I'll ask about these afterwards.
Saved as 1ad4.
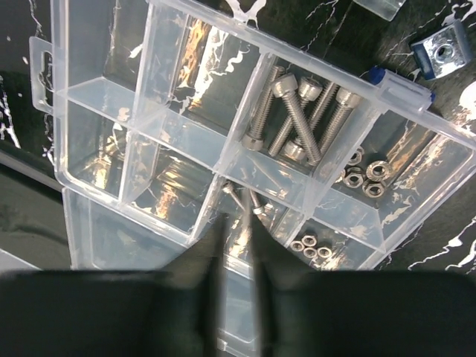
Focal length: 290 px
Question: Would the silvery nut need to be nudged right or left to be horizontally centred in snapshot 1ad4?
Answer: Left.

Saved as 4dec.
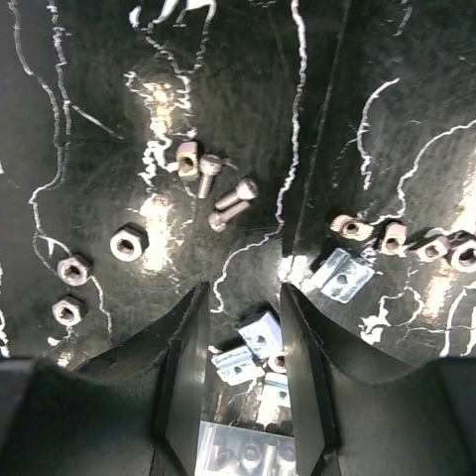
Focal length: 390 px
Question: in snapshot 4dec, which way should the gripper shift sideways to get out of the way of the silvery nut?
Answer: Right.

